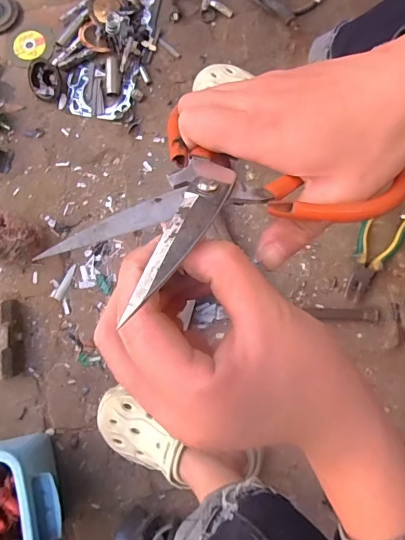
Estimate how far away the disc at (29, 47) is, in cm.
79.3
